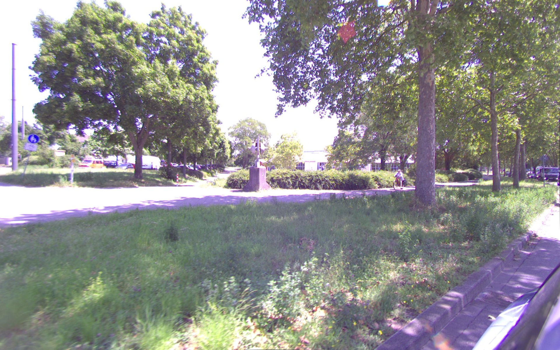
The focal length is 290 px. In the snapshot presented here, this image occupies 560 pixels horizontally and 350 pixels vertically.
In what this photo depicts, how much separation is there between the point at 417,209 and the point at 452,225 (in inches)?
69.2

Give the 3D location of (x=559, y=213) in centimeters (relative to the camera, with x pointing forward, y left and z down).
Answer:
(1070, -1046, 150)

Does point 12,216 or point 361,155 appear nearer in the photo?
point 12,216

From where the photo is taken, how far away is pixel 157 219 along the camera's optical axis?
311 inches

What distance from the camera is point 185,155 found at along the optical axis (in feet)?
148

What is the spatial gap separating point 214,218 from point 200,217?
0.92m

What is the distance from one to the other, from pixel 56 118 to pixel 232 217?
49.6 feet

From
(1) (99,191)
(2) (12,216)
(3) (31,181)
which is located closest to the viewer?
(2) (12,216)

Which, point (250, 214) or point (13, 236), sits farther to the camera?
point (250, 214)

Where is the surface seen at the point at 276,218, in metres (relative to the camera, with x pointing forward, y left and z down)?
(8.40, -0.02, 1.30)

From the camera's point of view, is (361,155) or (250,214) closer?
(250,214)

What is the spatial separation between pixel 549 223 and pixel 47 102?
24.2 m

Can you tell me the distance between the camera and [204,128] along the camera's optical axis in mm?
21363

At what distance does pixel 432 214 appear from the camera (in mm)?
8310

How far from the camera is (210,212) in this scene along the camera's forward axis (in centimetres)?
954

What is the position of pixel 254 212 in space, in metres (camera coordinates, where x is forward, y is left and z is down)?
(9.51, 0.71, 1.28)

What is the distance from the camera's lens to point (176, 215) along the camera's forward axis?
859 cm

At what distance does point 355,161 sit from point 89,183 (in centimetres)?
2802

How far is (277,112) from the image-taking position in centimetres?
1184

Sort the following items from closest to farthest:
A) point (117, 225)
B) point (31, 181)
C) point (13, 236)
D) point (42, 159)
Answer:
point (13, 236), point (117, 225), point (31, 181), point (42, 159)

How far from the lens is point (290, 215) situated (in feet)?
28.9

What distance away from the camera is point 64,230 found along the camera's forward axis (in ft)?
20.3

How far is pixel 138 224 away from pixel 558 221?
12.3m
